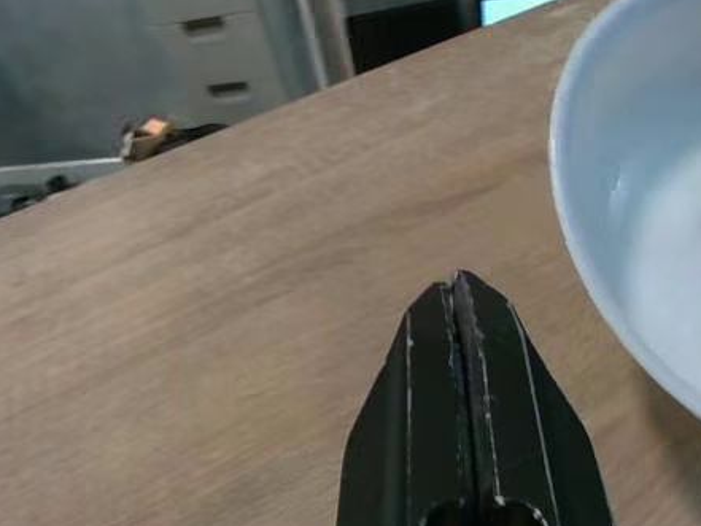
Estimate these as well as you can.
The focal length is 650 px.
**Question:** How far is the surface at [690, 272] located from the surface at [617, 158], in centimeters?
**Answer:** 4.1 centimetres

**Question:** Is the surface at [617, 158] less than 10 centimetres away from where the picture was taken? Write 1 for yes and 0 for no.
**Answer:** 0

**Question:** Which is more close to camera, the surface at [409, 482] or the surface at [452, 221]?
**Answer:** It looks like the surface at [409, 482] is nearer.

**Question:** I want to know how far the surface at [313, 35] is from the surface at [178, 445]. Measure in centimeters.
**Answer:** They're about 110.2 centimetres apart.

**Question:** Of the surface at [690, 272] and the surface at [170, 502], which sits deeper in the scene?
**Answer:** Probably the surface at [170, 502].

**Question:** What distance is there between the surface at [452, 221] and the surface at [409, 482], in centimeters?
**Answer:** I get 28.4 centimetres.

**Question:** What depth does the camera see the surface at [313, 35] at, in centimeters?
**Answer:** 124.1 centimetres, roughly.

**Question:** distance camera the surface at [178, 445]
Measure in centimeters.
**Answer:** Somewhere near 26.7 centimetres.

